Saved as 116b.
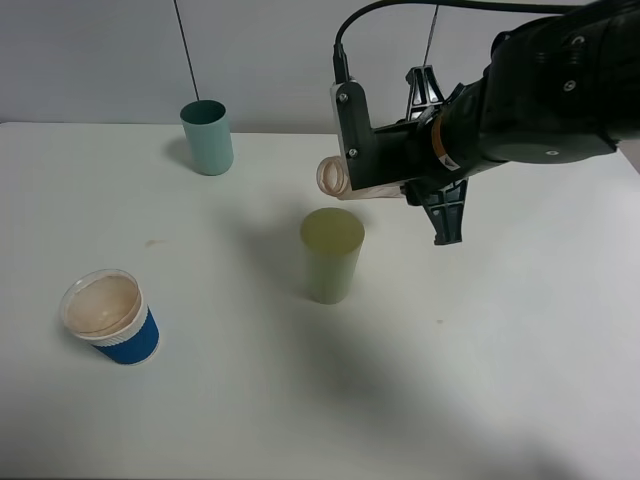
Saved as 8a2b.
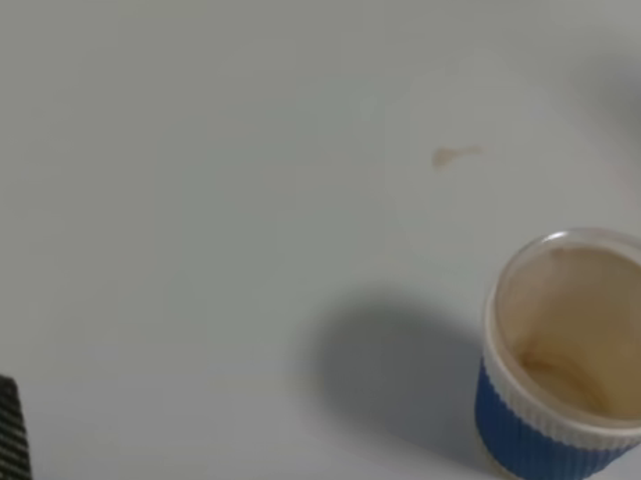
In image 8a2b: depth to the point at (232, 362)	36.0 cm
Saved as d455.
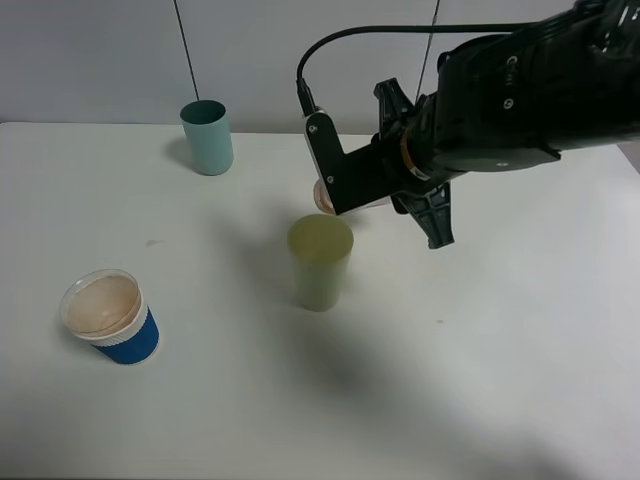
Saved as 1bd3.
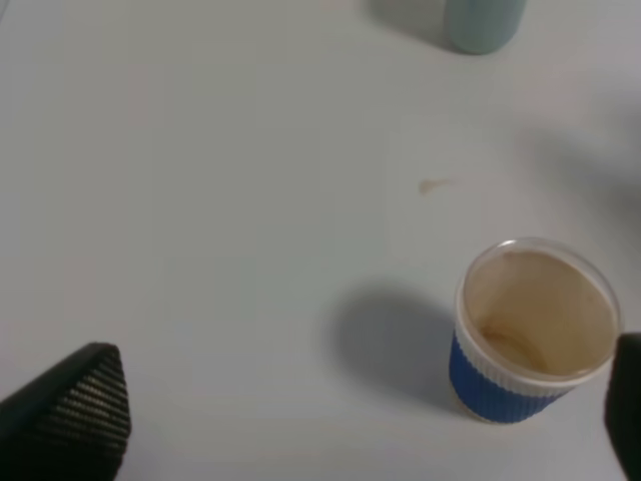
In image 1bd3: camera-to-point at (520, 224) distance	40.3 cm
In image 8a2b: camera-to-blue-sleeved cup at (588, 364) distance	33.6 cm
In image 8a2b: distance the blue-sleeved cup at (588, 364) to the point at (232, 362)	14.4 cm
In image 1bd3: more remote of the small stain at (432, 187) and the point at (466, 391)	the small stain at (432, 187)
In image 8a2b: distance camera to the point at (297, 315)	37.4 cm
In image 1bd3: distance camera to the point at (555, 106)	46.0 cm
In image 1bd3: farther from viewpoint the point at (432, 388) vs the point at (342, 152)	the point at (342, 152)
